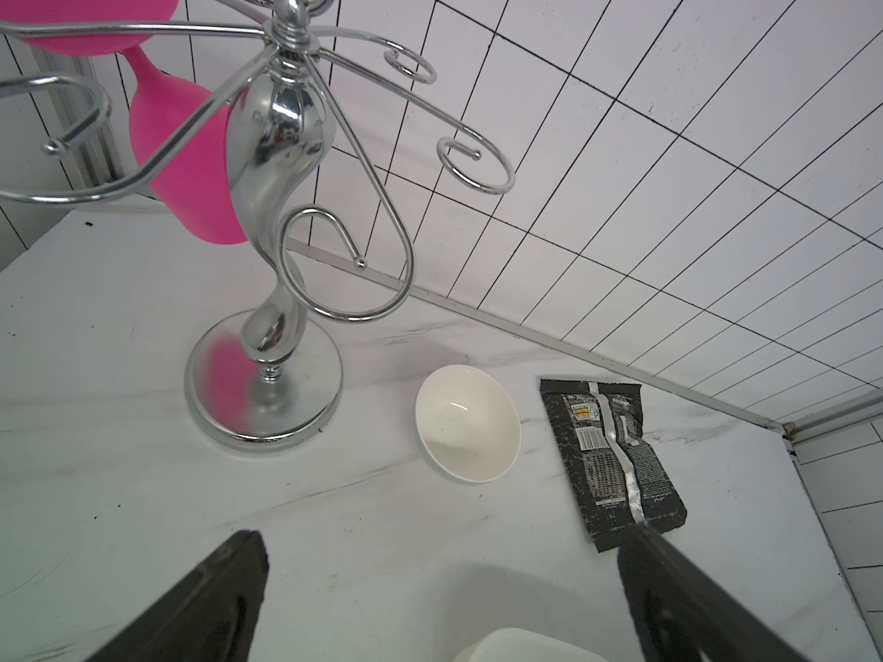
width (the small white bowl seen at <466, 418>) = 10.9 centimeters
